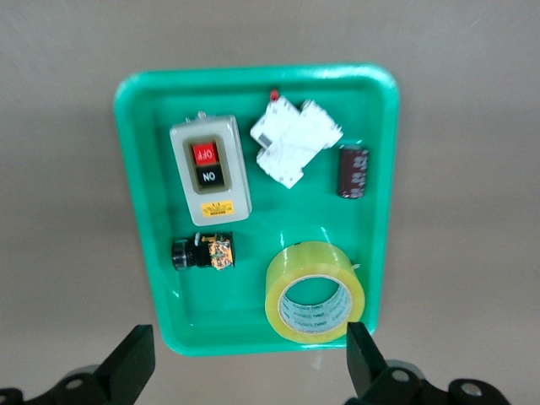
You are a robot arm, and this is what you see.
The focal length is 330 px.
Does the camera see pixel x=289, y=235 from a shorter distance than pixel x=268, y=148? No
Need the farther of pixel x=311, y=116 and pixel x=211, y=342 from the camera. Pixel x=211, y=342
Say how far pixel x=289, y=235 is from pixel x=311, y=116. About 14.3 centimeters
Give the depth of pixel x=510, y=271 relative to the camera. About 41.0 centimeters
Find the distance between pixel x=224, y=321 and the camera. About 42.4 centimeters
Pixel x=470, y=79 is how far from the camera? About 32.2 centimeters
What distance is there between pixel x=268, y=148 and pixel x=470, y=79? About 21.3 centimeters
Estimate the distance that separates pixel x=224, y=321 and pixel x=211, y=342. About 2.9 centimeters
